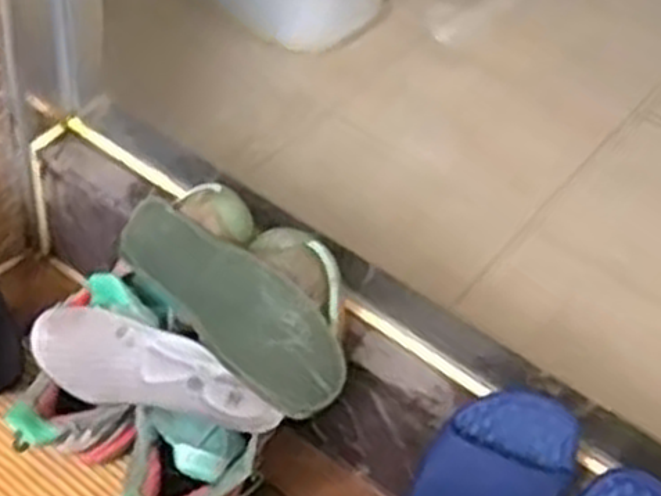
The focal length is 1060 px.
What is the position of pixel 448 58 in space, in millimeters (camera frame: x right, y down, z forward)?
(163, -266, 1525)

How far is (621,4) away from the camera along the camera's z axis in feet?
5.447

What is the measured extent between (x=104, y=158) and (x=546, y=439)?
502 millimetres

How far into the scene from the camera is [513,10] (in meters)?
1.637

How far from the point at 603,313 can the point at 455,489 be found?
0.396m

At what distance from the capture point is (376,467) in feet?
3.221

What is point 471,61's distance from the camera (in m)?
1.533

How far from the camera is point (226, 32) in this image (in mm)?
1397

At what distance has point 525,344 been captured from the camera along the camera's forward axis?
3.727ft

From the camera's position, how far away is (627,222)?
4.289 ft

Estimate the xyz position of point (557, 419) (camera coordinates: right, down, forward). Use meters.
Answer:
(0.175, 0.133, 0.845)

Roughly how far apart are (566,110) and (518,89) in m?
0.072

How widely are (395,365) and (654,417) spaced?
12.94 inches

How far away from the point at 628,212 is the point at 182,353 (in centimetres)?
67.5

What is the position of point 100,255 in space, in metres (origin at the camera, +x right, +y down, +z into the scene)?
(-0.231, 0.008, 1.048)

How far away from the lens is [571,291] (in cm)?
119.5

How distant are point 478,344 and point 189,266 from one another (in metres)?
0.259

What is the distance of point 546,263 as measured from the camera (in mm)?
1223
